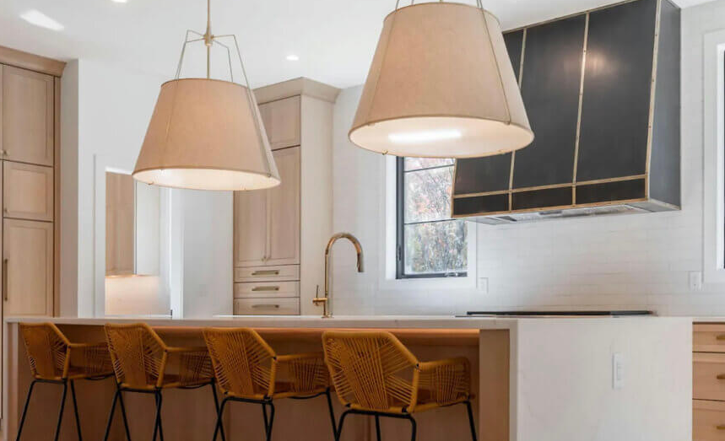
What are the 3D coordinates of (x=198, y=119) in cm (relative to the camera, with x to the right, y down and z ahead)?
(-65, -40, 341)

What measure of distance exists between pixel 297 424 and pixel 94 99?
13.3 ft

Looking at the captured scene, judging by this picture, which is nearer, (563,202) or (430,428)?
(430,428)

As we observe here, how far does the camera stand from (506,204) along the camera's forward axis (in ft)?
17.1

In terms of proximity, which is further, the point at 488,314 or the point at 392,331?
the point at 488,314

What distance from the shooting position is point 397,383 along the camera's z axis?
2.38m

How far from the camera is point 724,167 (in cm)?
477

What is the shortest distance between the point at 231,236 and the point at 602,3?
3787 millimetres

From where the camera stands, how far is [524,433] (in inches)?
84.0

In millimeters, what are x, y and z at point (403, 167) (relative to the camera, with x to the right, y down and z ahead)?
(336, -429, 6703)

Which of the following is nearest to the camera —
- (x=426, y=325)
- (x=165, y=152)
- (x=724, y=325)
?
(x=426, y=325)

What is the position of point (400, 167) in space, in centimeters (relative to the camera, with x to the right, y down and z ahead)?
(32, -43, 672)

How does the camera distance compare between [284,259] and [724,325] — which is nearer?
[724,325]

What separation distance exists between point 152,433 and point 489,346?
2357 millimetres

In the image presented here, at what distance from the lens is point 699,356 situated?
13.7ft

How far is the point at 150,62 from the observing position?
21.5 ft

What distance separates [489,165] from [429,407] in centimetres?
320

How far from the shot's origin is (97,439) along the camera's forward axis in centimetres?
428

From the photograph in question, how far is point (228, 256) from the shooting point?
730 centimetres

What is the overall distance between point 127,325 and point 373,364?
1369 millimetres

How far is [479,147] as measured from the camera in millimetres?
2900

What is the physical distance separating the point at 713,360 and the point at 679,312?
2.36 feet

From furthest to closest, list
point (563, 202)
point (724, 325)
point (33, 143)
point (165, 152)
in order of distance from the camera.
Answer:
1. point (33, 143)
2. point (563, 202)
3. point (724, 325)
4. point (165, 152)
